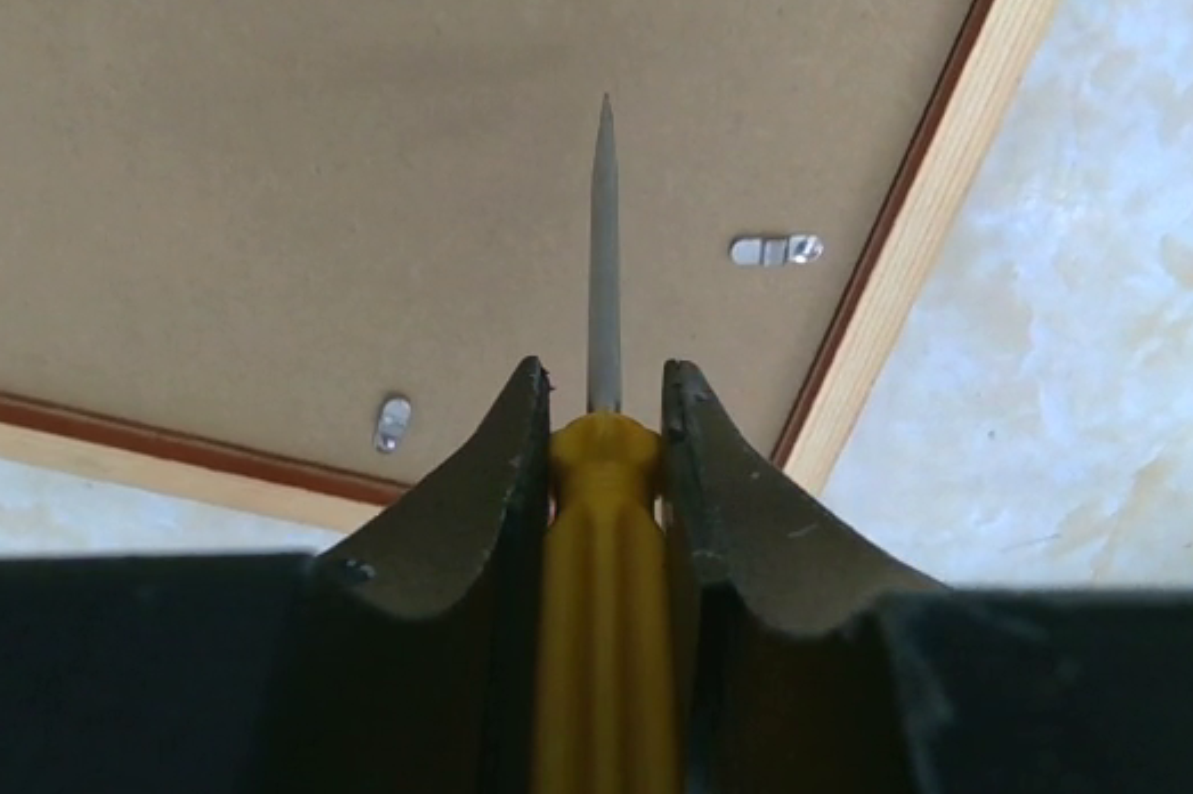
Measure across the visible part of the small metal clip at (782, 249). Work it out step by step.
True span ~ 2.5 cm
Edges: (730, 252), (821, 248)
Span in pixels = sqrt((821 - 730)**2 + (252 - 248)**2) = 91 px
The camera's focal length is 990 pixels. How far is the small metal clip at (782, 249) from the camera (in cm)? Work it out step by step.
Depth = focal length * true span / span in pixels = 990 * 2.5 / 91 = 27.2 cm
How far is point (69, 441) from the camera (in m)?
0.294
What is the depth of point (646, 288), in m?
0.271
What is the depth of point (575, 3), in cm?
23.3
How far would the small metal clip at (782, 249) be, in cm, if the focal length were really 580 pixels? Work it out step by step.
Depth = focal length * true span / span in pixels = 580 * 2.5 / 91 = 15.9 cm
